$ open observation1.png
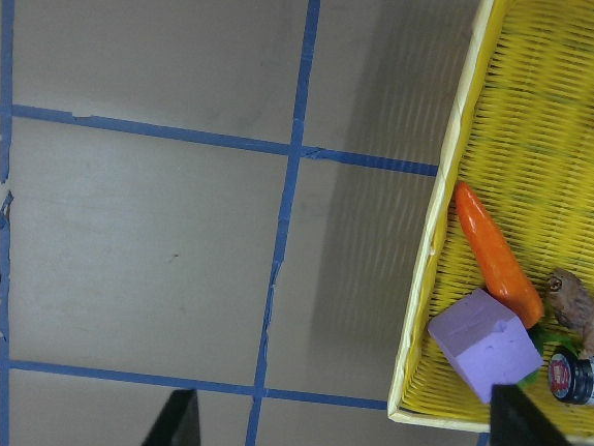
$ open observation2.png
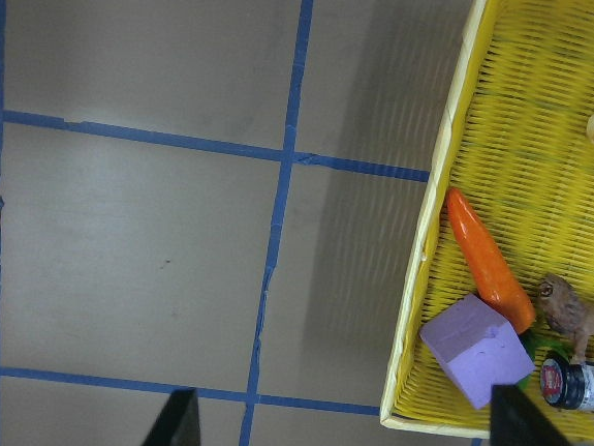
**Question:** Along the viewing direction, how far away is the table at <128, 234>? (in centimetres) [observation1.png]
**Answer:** 43.2 cm.

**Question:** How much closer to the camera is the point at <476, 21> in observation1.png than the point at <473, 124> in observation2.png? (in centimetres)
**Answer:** 7.2 cm.

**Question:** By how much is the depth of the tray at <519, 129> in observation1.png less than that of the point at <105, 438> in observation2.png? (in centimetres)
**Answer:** 7.1 cm.

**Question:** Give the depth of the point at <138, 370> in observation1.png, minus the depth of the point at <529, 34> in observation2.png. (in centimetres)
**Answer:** 7.5 cm.

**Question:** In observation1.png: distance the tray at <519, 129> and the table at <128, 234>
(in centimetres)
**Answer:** 35.4 cm.

